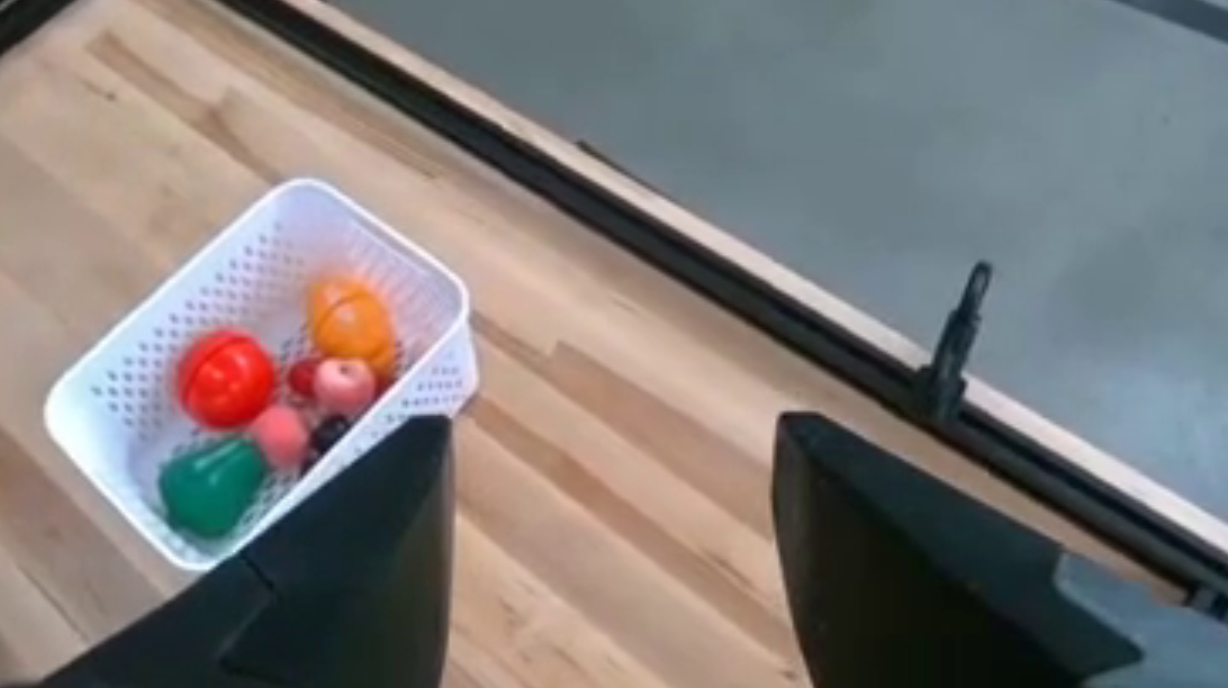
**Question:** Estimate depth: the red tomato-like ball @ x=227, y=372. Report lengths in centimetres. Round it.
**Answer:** Approximately 60 centimetres.

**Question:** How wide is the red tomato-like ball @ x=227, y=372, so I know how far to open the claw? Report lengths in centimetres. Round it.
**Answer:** Something like 5 centimetres.

